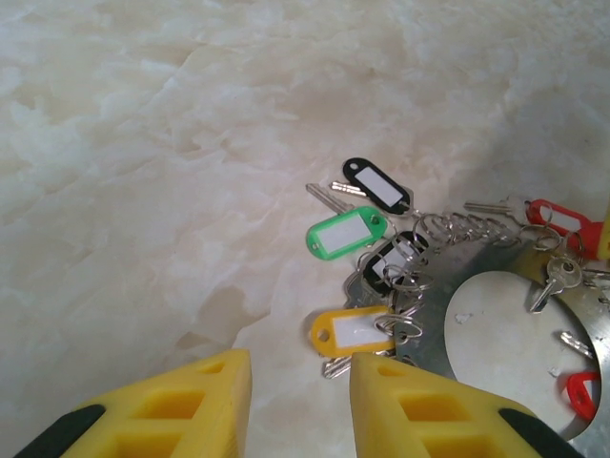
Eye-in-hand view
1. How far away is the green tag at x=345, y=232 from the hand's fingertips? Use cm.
~12.7 cm.
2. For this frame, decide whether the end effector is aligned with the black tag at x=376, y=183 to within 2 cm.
No.
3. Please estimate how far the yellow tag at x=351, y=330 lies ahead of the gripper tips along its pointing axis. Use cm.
~7.8 cm.
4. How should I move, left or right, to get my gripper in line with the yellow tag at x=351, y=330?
Right.
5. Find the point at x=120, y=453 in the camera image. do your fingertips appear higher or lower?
Higher.
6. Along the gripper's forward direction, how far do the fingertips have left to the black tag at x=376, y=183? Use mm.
~154 mm.
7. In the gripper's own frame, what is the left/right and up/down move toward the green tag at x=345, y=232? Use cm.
2.5 cm to the right, 2.2 cm down.
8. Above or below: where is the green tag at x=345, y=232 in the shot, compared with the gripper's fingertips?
Above.
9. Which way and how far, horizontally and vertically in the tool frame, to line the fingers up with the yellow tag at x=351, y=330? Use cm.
2.5 cm to the right, 5.5 cm down.
